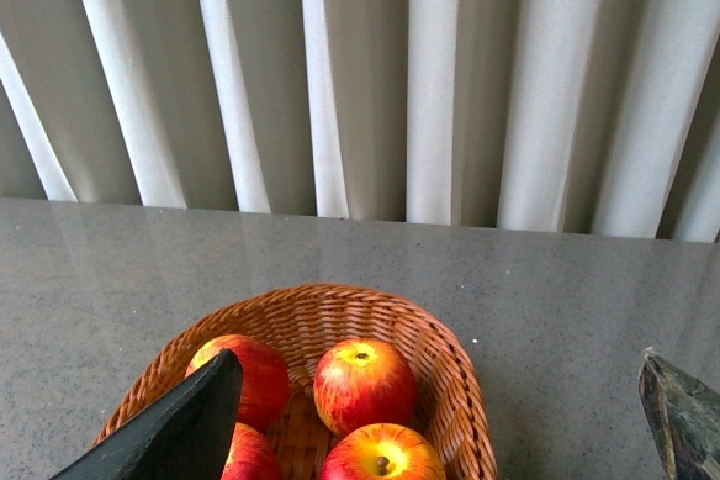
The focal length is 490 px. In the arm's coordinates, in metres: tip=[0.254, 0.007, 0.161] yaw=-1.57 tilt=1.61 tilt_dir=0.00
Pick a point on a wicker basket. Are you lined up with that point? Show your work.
Wicker basket: pixel (460, 385)
Where the gripper would land if lowered vertically: below the image
Error right in the image: about 0.041 m
Error up in the image: about 0.172 m
Image right, in the arm's axes = (cos(yaw), sin(yaw)) = (cos(-1.57), sin(-1.57)) = (0.001, -1.000)
Image up, in the arm's axes = (-sin(yaw), cos(yaw)) = (1.000, 0.001)
Move = error right * image right + error up * image up = 0.041 * (0.001, -1.000) + 0.172 * (1.000, 0.001) = (0.172, -0.041) m
Goal = tip + move = (0.254, 0.007) + (0.172, -0.041) = (0.426, -0.034) m
Distance to move = sqrt(0.172^2 + (-0.041)^2) = 0.177 m
Lined up (within 0.02 m)? 0.177 >= 0.02, so no
